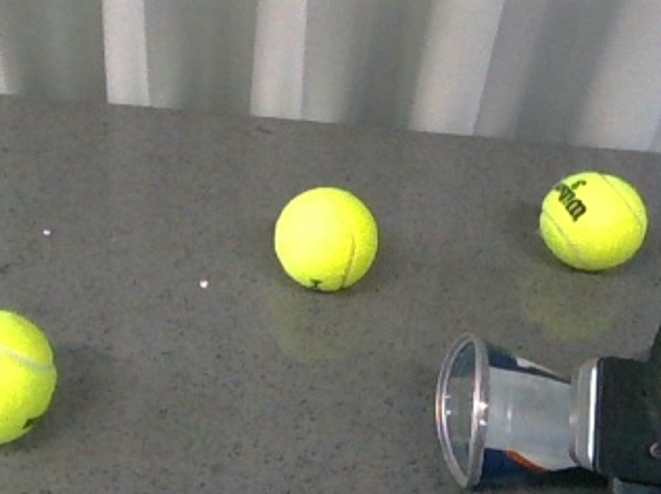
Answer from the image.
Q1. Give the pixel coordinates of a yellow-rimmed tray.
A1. Can't see any yellow-rimmed tray.

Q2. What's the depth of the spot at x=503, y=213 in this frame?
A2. 670 mm.

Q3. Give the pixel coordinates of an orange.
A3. Orange not visible.

